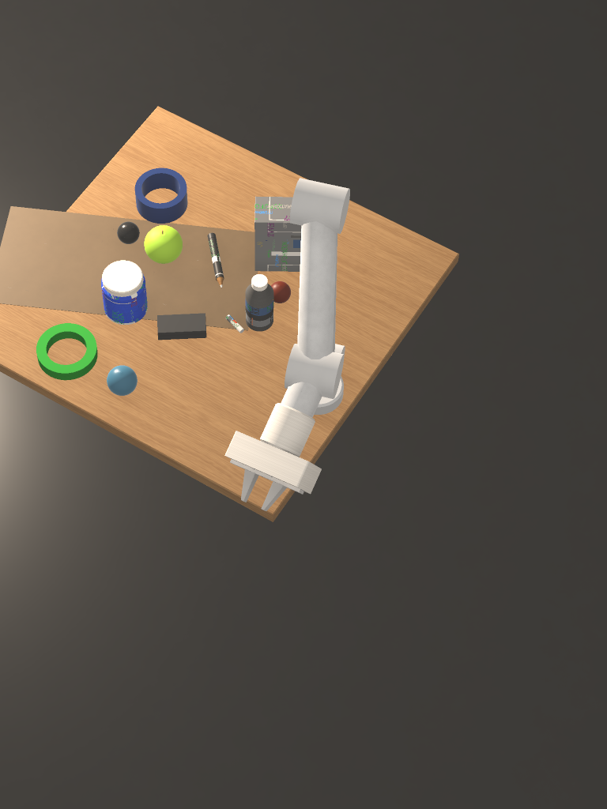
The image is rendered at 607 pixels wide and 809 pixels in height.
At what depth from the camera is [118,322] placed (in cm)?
348.1

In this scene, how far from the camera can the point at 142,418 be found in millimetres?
3382

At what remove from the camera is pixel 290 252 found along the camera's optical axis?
3511 mm

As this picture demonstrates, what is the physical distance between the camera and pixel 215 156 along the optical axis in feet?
12.195

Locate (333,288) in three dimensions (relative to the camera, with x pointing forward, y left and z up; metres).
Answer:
(2.875, -0.048, 0.182)

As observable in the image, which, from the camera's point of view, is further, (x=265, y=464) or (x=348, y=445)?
(x=348, y=445)

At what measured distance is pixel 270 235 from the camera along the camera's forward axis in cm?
346.5

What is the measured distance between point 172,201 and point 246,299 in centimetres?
30.3

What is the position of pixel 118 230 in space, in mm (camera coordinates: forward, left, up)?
(3570, 362, 341)

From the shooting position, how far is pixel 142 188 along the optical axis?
3.622 m

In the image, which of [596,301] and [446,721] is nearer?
[446,721]

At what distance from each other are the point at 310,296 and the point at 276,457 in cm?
25.8

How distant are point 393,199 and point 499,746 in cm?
142.5

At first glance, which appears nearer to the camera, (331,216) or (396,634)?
(331,216)

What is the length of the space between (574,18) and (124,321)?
1.900 meters

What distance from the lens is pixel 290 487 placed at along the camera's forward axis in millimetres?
2865

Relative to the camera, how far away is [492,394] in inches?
164.35

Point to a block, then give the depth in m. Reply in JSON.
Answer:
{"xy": [182, 326], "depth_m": 3.462}
